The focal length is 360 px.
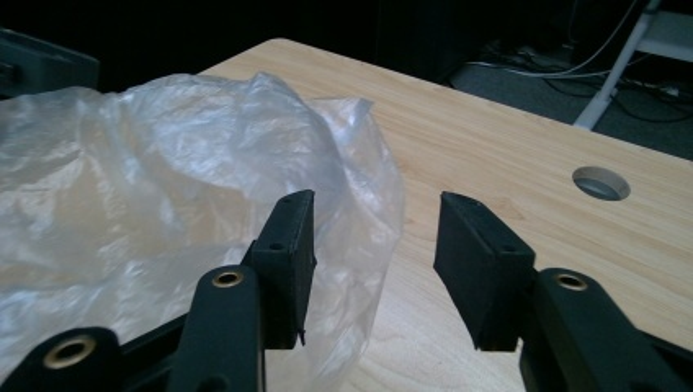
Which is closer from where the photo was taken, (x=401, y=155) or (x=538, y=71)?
(x=401, y=155)

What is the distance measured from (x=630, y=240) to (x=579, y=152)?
0.12 meters

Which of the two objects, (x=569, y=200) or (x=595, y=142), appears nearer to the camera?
(x=569, y=200)

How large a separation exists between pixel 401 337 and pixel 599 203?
23.2 cm

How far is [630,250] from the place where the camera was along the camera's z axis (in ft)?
0.96

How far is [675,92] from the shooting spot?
63.00 inches

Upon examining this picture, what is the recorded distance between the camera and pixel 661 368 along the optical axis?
0.155 feet

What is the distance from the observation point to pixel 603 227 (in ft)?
1.01

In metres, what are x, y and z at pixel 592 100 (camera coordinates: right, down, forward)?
(1.108, -0.428, 1.584)

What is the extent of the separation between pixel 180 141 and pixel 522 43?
2230mm

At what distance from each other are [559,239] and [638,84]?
6.229ft

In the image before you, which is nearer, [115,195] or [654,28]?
[115,195]

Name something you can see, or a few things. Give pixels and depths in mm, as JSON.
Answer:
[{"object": "bag", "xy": [164, 178], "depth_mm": 168}]

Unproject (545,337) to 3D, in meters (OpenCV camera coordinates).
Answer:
(0.036, 0.026, 0.065)

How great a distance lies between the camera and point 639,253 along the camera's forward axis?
0.29 metres

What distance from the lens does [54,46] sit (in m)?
0.19

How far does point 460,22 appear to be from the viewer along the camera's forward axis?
5.164ft

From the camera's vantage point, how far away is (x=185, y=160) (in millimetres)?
167
